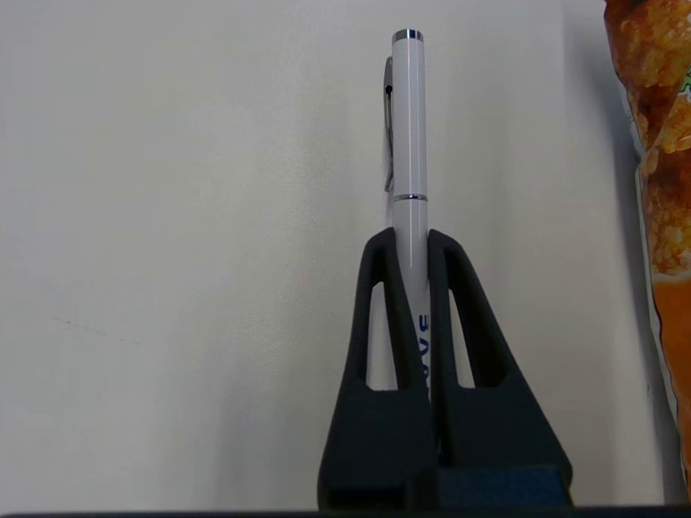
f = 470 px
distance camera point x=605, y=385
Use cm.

13.7

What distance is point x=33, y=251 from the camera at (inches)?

5.6

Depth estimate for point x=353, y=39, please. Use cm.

15.7

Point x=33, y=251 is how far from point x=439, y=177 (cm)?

12.4

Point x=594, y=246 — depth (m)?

0.145

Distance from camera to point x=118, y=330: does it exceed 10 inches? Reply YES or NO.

NO.

